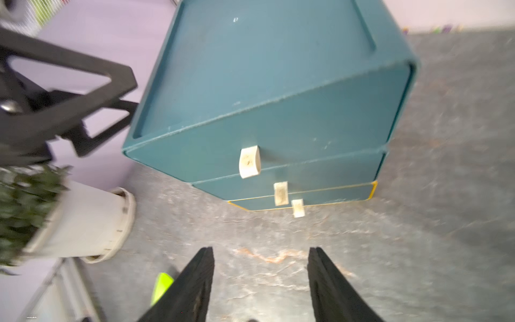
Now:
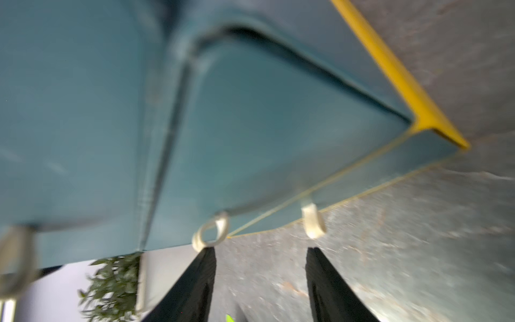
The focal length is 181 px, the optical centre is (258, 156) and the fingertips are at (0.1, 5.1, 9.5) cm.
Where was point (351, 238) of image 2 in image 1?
[304, 226]
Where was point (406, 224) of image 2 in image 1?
[335, 224]
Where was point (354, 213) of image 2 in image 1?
[311, 213]
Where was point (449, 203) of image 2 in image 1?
[355, 219]
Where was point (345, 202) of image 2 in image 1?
[308, 206]
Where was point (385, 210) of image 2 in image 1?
[328, 216]
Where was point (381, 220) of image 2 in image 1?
[325, 220]
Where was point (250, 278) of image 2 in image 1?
[201, 244]
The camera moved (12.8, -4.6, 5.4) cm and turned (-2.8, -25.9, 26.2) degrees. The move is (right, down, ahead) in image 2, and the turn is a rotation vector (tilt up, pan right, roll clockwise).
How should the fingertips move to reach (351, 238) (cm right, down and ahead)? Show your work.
In image 1: (304, 226)
Lens distortion: small
Without the rotation = (304, 226) rotated by (2.8, 25.9, -26.2) degrees = (442, 179)
Parallax in x = 442 - 351 = 91 px
Pixels from centre = 442 - 258 = 184 px
Depth = (focal length * move right - pixels from centre * move ahead) / parallax = (181 * 12.8 - 184 * 5.4) / 91 = (2316.8 - 993.6) / 91 = 1323.2 / 91 = 14.5 cm
Right of the camera: about 7.4 cm
Down from the camera: about 6.2 cm
Offset = (right, down, depth) - fingertips = (7.4, 6.2, 14.5) - (0.1, 5.1, 9.5) = (7.3, 1.1, 5.0) cm
Would closing now pinch that exact spot? no
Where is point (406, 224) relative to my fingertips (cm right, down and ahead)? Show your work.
In image 1: (335, 224)
Lens distortion: small
Without the rotation = (335, 224) rotated by (2.8, 25.9, -26.2) degrees = (496, 160)
Parallax in x = 496 - 406 = 90 px
Pixels from centre = 496 - 258 = 238 px
Depth = (focal length * move right - pixels from centre * move ahead) / parallax = (181 * 12.8 - 238 * 5.4) / 90 = (2316.8 - 1285.2) / 90 = 1031.6 / 90 = 11.5 cm
Right of the camera: about 9.5 cm
Down from the camera: about 4.0 cm
Offset = (right, down, depth) - fingertips = (9.5, 4.0, 11.5) - (0.1, 5.1, 9.5) = (9.4, -1.1, 2.0) cm
Would closing now pinch that exact spot? no
